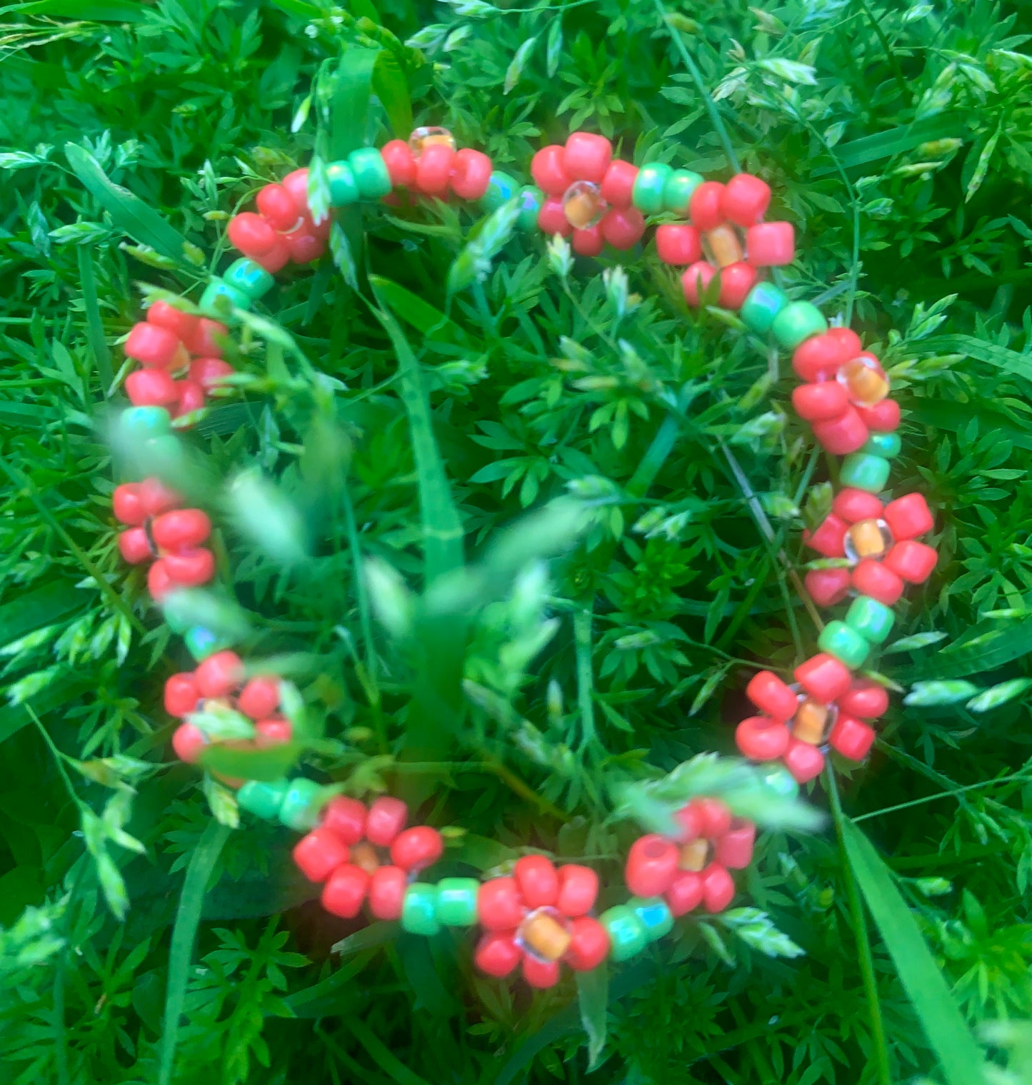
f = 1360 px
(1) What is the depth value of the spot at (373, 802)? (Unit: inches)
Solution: 4.3
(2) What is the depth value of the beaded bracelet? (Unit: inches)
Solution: 4.4
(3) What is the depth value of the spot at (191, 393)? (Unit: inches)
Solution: 4.7
